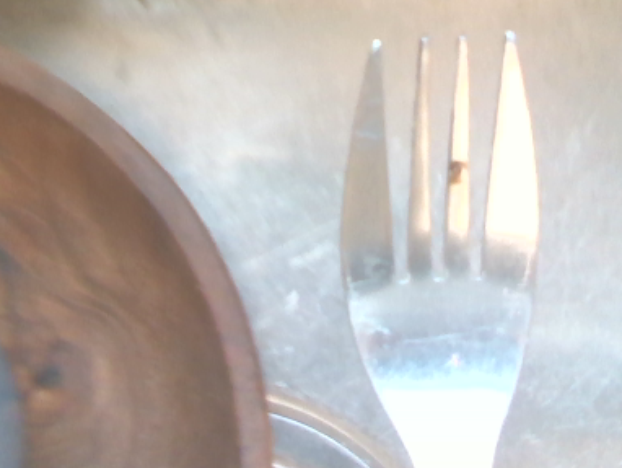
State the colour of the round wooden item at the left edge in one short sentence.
The round wooden item is brown.
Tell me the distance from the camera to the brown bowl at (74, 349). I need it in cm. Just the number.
21.3
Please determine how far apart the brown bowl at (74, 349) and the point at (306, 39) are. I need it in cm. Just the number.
8.9
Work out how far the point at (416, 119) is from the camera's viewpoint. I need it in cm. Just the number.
23.4
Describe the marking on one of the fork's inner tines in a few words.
A small dark brown spot
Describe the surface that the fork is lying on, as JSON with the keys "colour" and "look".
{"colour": "grey", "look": "metallic, with light scuffs"}
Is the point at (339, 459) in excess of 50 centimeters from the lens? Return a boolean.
false
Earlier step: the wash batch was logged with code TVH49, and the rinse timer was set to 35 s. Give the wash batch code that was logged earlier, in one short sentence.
The wash batch code was TVH49.
